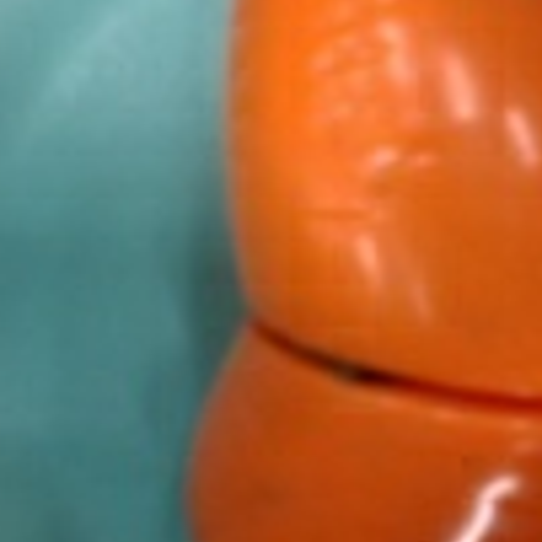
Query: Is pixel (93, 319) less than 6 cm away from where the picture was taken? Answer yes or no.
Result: No.
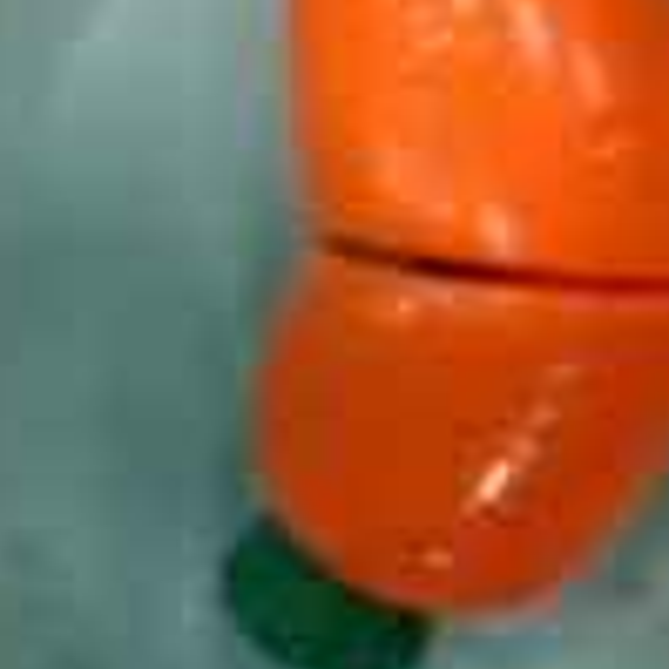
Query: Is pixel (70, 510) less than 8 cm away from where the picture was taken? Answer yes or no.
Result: No.
